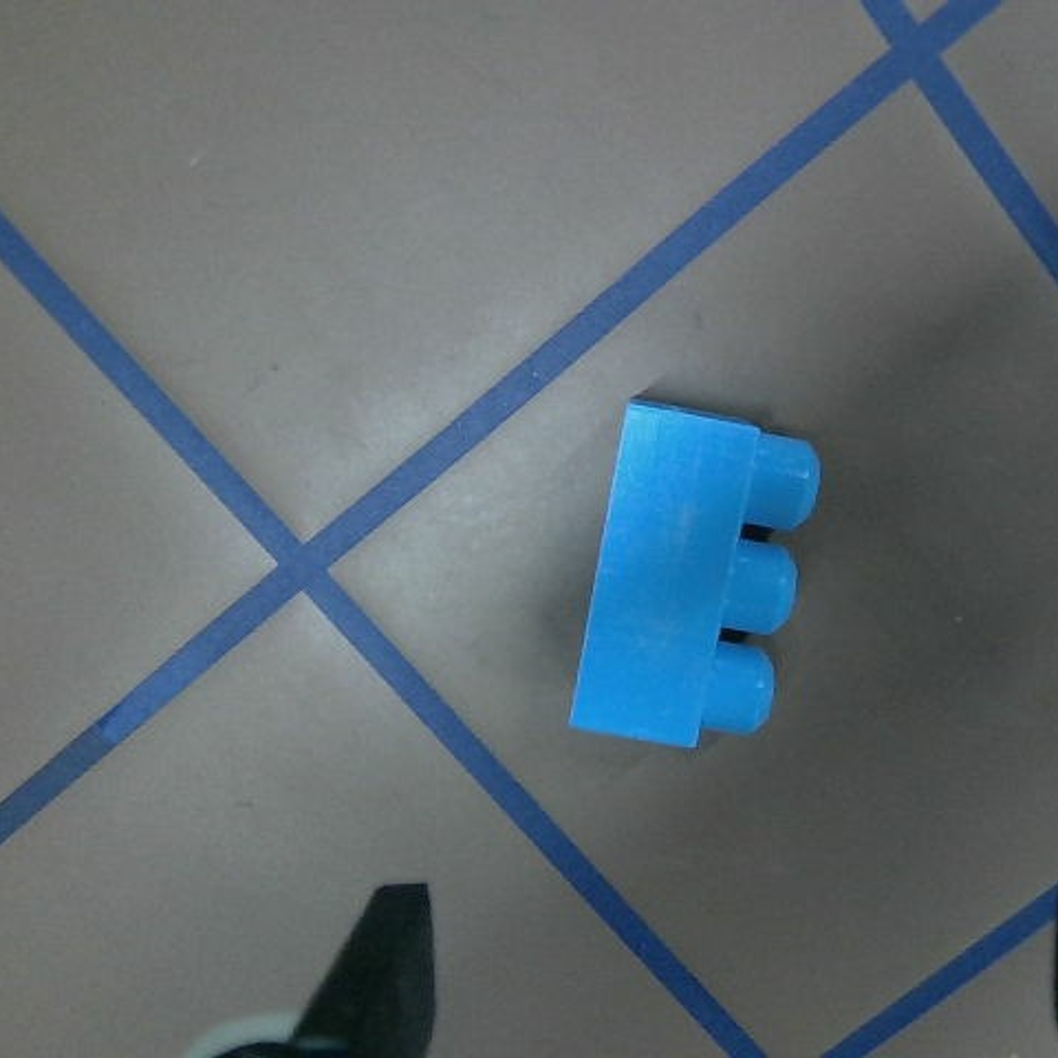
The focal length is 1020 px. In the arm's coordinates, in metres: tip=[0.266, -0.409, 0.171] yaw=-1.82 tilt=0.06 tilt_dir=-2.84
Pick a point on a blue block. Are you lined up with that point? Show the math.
Blue block: pixel (702, 474)
Spot straight below the gripper: (704, 661)
Error right in the picture: about 0.000 m
Error up in the picture: about 0.054 m
Picture right, in the arm's axes = (cos(yaw), sin(yaw)) = (cos(-1.82), sin(-1.82)) = (-0.247, -0.969)
Picture up, in the arm's axes = (-sin(yaw), cos(yaw)) = (0.969, -0.247)
Move = error right * picture right + error up * picture up = 0.000 * (-0.247, -0.969) + 0.054 * (0.969, -0.247) = (0.052, -0.013) m
Goal = tip + move = (0.266, -0.409) + (0.052, -0.013) = (0.318, -0.422) m
Distance to move = sqrt(0.052^2 + (-0.013)^2) = 0.054 m
Lined up (within 0.02 m)? 0.054 >= 0.02, so no
